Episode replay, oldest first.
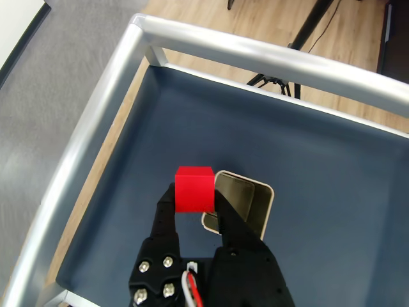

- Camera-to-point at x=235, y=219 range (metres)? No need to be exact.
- 0.10 m.
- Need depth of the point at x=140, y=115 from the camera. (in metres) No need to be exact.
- 0.28 m.
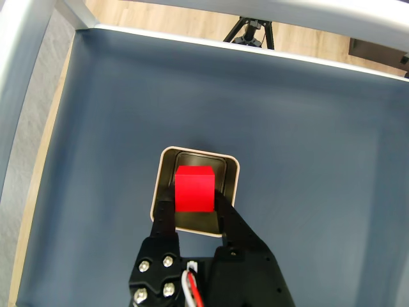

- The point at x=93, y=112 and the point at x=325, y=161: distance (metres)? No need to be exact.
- 0.34 m.
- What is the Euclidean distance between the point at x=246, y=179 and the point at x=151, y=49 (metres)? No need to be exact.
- 0.23 m.
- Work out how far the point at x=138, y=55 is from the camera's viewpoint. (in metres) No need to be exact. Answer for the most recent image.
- 0.22 m.
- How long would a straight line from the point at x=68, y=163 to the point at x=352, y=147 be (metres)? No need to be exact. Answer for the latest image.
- 0.40 m.
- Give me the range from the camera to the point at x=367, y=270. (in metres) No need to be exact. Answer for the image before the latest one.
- 0.24 m.
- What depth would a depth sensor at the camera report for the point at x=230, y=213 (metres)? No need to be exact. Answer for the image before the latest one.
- 0.11 m.
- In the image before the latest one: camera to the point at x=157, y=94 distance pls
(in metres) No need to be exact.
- 0.28 m.
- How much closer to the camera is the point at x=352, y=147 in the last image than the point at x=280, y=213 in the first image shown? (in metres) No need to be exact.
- 0.04 m.
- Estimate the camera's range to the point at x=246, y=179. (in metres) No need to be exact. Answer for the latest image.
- 0.22 m.
